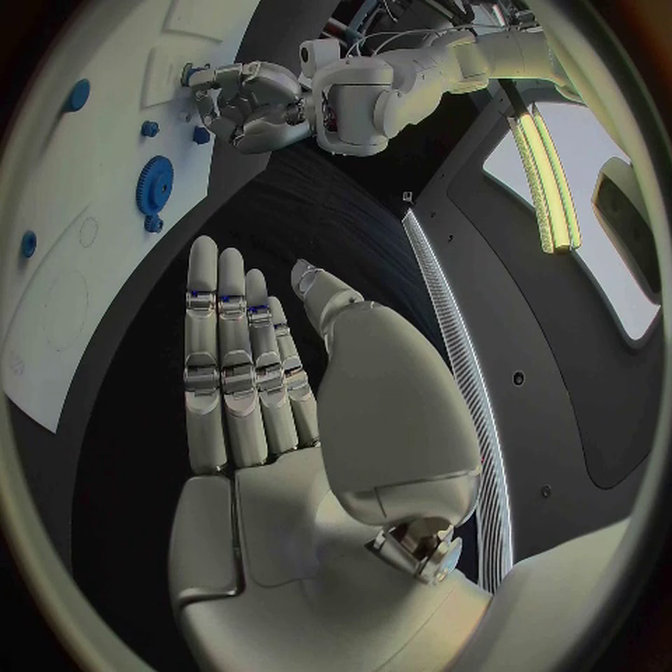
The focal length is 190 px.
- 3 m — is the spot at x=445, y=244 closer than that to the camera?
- yes
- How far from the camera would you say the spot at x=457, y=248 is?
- 1.67 m
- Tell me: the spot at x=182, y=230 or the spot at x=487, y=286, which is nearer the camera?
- the spot at x=182, y=230
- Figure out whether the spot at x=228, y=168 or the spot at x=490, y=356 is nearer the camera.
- the spot at x=228, y=168
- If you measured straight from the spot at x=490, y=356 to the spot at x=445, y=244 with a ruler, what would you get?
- 1.20 m
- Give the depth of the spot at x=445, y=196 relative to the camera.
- 1.98 m
